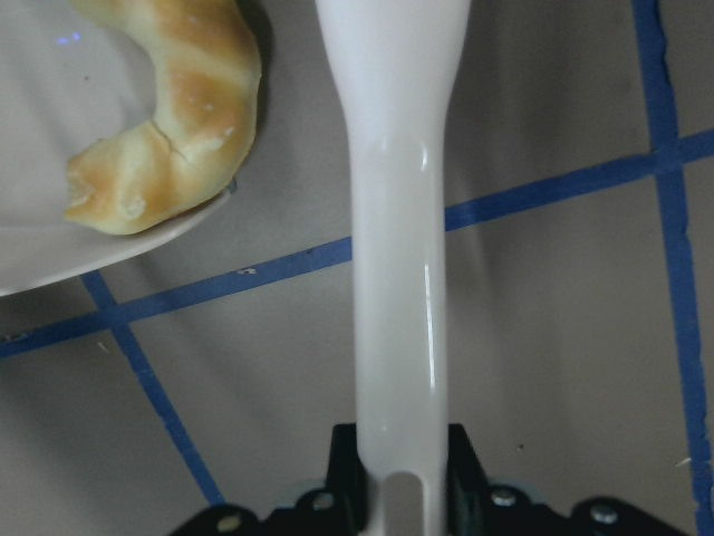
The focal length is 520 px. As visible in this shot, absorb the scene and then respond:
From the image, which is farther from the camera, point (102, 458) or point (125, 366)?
point (102, 458)

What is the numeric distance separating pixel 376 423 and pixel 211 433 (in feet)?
0.50

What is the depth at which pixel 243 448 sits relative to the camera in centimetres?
26.0

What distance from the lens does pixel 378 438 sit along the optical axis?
0.441ft

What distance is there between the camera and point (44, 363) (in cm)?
25.0

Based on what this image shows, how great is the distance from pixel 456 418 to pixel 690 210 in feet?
0.43

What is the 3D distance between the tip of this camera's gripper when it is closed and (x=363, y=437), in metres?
0.03

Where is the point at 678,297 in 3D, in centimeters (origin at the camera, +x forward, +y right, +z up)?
(20.9, 13.0, -1.1)

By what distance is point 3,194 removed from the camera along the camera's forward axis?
212 millimetres

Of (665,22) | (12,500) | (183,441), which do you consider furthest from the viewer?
(12,500)

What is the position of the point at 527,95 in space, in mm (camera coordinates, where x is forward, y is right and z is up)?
(185, 60, 62)

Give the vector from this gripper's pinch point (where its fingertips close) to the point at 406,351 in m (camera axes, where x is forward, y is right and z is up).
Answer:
(-0.028, 0.000, 0.037)

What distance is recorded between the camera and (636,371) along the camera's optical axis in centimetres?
22.4

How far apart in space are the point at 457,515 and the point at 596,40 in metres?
0.16

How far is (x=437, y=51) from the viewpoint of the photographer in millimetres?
129

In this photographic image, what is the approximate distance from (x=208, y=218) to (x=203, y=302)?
0.04 meters

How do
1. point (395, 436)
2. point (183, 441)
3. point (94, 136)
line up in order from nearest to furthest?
point (395, 436)
point (94, 136)
point (183, 441)

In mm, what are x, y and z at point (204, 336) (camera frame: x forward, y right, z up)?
(236, -70, -31)

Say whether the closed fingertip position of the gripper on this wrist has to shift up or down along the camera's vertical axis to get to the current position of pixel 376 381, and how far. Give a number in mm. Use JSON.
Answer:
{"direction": "up", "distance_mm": 29}

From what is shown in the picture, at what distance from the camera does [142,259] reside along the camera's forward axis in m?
0.22

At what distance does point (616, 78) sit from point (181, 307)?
0.20 metres

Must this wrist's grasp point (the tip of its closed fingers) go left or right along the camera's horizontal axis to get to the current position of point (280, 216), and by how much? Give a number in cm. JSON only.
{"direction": "left", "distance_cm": 4.4}

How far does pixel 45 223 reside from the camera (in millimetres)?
214

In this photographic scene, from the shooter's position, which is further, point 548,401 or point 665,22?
point 548,401

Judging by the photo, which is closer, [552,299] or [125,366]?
[552,299]

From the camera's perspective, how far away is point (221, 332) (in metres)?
0.23

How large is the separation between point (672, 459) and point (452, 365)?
0.375 feet
